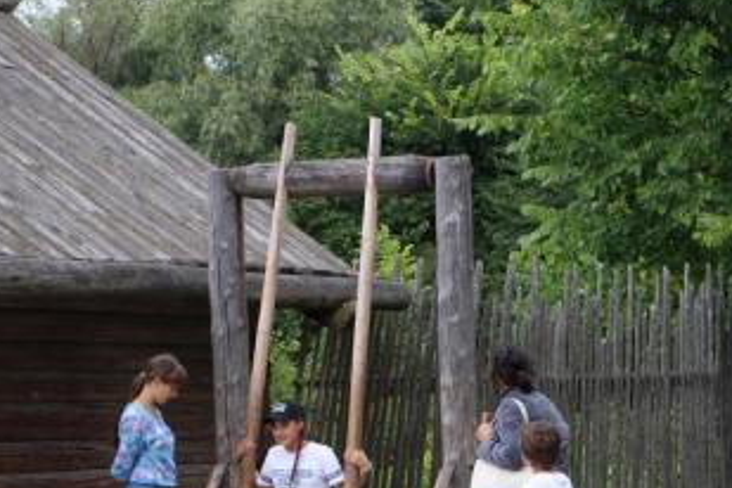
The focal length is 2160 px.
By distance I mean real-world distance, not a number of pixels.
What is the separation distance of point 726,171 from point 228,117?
25997 mm

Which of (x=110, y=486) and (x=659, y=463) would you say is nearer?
(x=110, y=486)

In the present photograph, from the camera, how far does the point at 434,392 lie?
14.1 m

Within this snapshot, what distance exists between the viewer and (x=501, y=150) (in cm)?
3326

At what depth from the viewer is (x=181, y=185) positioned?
548 inches

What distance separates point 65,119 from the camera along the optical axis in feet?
46.2

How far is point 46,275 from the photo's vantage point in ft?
37.3

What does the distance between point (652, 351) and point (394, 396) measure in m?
2.28

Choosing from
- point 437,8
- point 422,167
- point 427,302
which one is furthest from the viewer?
point 437,8

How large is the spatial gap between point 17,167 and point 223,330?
167 cm

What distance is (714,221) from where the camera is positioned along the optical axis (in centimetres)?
1565

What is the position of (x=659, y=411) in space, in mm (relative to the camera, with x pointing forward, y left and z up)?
(15343, -2097, -1193)

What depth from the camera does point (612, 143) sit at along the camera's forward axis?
1693cm

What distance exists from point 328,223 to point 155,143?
62.5 feet

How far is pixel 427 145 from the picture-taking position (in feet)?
109

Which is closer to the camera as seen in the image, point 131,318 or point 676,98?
point 131,318

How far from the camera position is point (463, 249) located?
38.6ft

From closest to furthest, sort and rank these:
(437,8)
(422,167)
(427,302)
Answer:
(422,167) → (427,302) → (437,8)

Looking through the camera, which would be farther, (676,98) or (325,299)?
(676,98)

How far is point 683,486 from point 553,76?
3.52 m

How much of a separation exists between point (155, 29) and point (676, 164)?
98.8ft

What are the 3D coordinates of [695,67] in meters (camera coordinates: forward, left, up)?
(16.76, -2.58, 1.38)

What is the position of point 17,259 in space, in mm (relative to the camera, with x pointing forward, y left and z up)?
(11271, 1803, -79)
